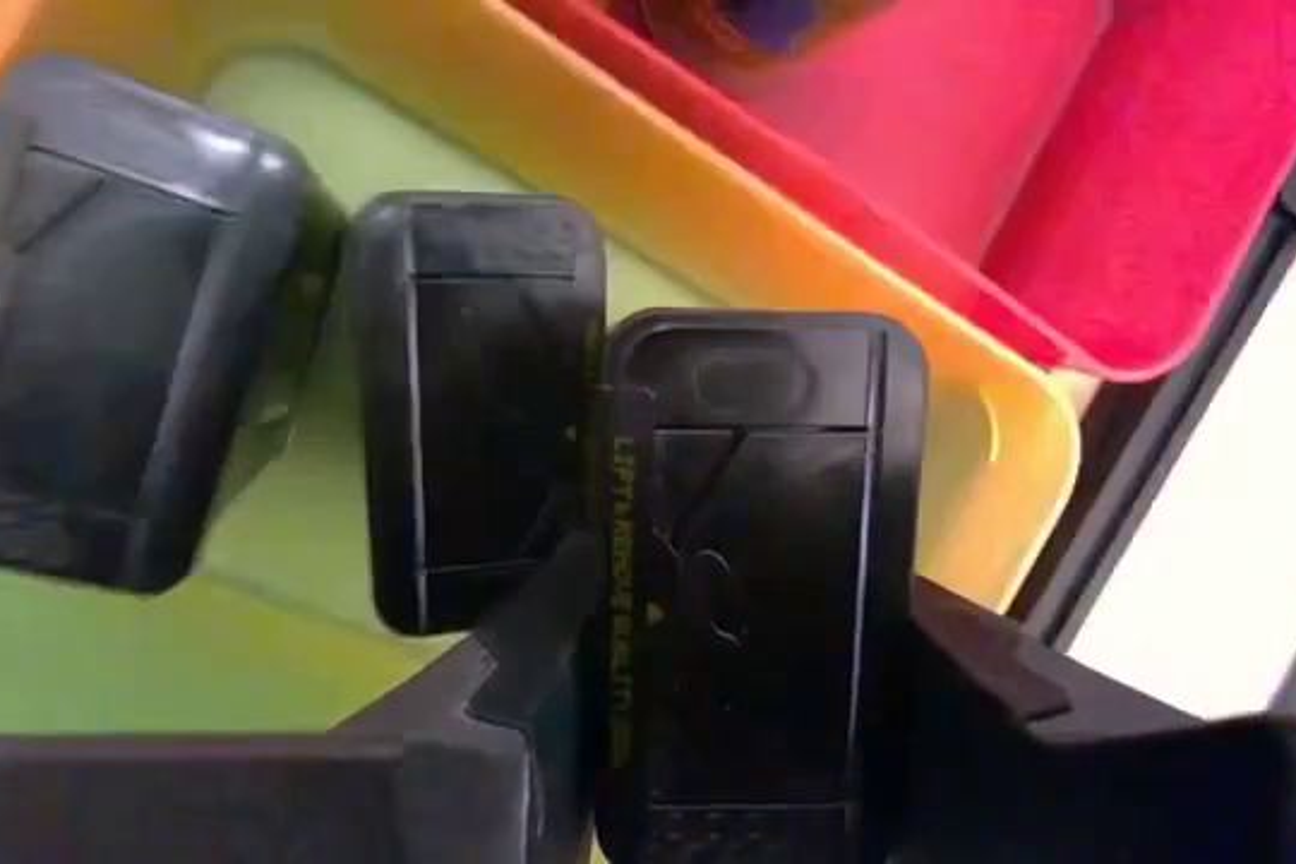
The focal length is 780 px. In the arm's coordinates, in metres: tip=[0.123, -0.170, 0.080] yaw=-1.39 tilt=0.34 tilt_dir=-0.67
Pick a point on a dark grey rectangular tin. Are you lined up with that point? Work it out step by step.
Dark grey rectangular tin: at (754, 541)
Spot straight below the gripper: (603, 468)
Error right in the picture ≈ -0.009 m, after correcting for the viewing angle (in raw pixels, the point is right of the landing spot)
Error up in the picture ≈ 0.013 m, after correcting for the viewing angle (in raw pixels, the point is below the landing spot)
Picture right, in the arm's axes = (cos(yaw), sin(yaw)) = (cos(-1.39), sin(-1.39)) = (0.180, -0.984)
Picture up, in the arm's axes = (-sin(yaw), cos(yaw)) = (0.984, 0.180)
Move = error right × picture right + error up × picture up = -0.009 × (0.180, -0.984) + 0.013 × (0.984, 0.180) = (0.011, 0.011) m
Goal = tip + move = (0.123, -0.170) + (0.011, 0.011) = (0.134, -0.159) m
Distance to move = √(0.011² + 0.011²) = 0.016 m
Lined up (within 0.02 m)? 0.016 < 0.02, so yes
